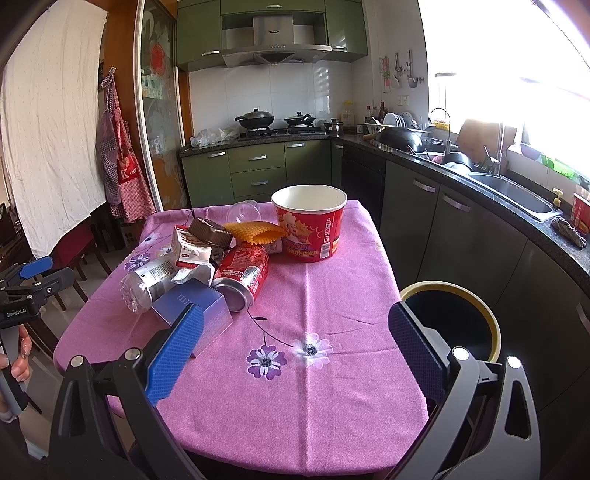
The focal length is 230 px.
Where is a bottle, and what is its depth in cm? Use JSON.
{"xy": [151, 281], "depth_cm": 27.5}
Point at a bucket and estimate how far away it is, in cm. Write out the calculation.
Pixel: (313, 225)
Edges: (284, 228), (342, 214)
Span in the image = sqrt((342 - 284)**2 + (228 - 214)**2) = 60 px
Physical span ~ 9.8 cm
Depth = focal length * physical span / span in the image = 230 * 9.8 / 60 = 37.6 cm
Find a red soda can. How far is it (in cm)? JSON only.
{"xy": [243, 273], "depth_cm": 29.6}
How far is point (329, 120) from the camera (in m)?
2.088
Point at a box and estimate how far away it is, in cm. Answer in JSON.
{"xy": [212, 319], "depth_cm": 25.2}
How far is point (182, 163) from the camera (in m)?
1.635
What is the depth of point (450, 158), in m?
0.806
